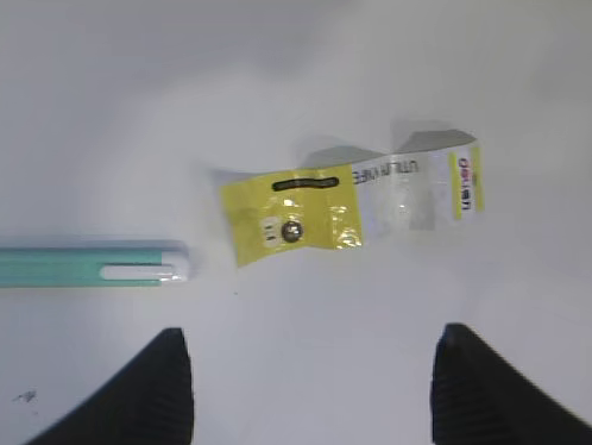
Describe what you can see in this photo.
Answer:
A creased, printed piece of packaging lies on a plain, pale surface. A slim, stick-like object comes in from the left edge, and two dark gripper fingers show at the bottom.
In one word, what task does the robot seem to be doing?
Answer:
Grasping
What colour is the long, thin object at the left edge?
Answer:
It is teal with a whitish end.
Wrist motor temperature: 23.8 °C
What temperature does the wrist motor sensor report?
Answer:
23.8 °C
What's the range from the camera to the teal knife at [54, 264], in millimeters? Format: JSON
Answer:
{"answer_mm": 250}
